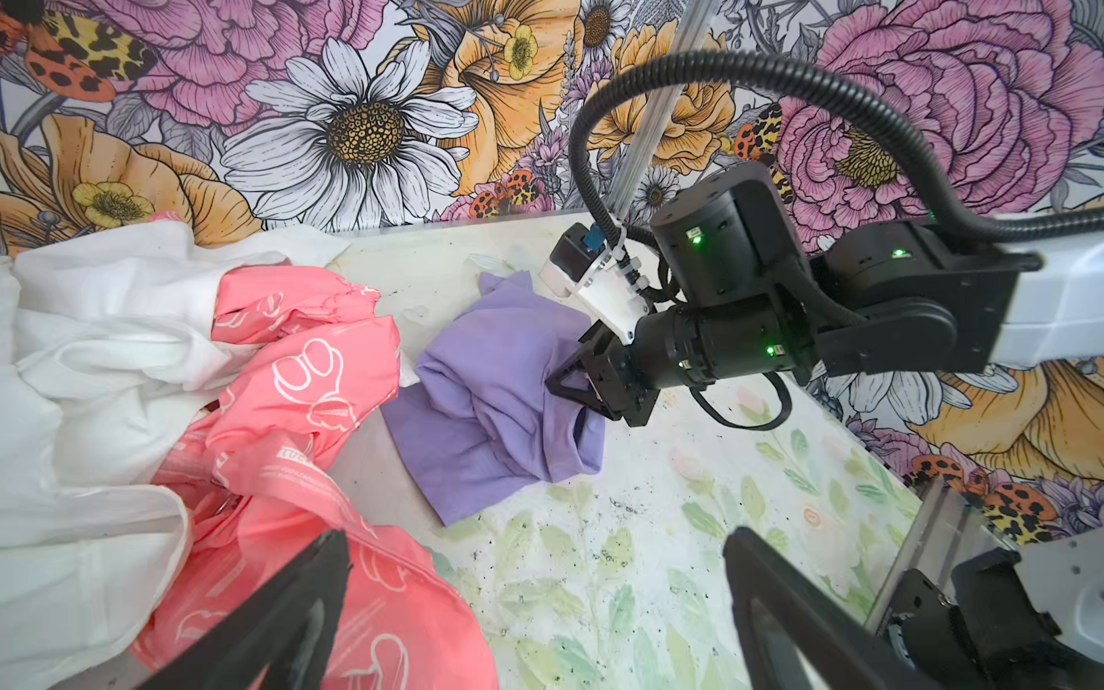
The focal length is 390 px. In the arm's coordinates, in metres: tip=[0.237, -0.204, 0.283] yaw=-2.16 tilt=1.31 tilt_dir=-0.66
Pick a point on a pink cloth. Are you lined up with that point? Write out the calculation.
Pink cloth: pixel (309, 382)
Spot straight below the gripper: (453, 678)
Offset right in the picture ≈ -0.113 m
Offset up in the picture ≈ 0.124 m
Picture right, in the arm's axes = (cos(yaw), sin(yaw)) = (cos(-2.16), sin(-2.16)) = (-0.556, -0.831)
Picture up, in the arm's axes = (-sin(yaw), cos(yaw)) = (0.831, -0.556)
Move = offset right × picture right + offset up × picture up = -0.113 × (-0.556, -0.831) + 0.124 × (0.831, -0.556) = (0.166, 0.025) m
Target = tip + move = (0.237, -0.204) + (0.166, 0.025) = (0.403, -0.179) m
Length of the move = √(0.166² + 0.025²) = 0.168 m
Lined up (within 0.02 m)? 0.168 ≥ 0.02, so no
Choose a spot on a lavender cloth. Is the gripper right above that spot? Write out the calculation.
Lavender cloth: pixel (490, 394)
Spot straight below the gripper: (453, 678)
Offset right in the picture ≈ 0.008 m
Offset up in the picture ≈ 0.198 m
Picture right, in the arm's axes = (cos(yaw), sin(yaw)) = (cos(-2.16), sin(-2.16)) = (-0.556, -0.831)
Picture up, in the arm's axes = (-sin(yaw), cos(yaw)) = (0.831, -0.556)
Move = offset right × picture right + offset up × picture up = 0.008 × (-0.556, -0.831) + 0.198 × (0.831, -0.556) = (0.160, -0.117) m
Target = tip + move = (0.237, -0.204) + (0.160, -0.117) = (0.397, -0.321) m
Length of the move = √(0.160² + (-0.117)²) = 0.198 m
Lined up (within 0.02 m)? 0.198 ≥ 0.02, so no
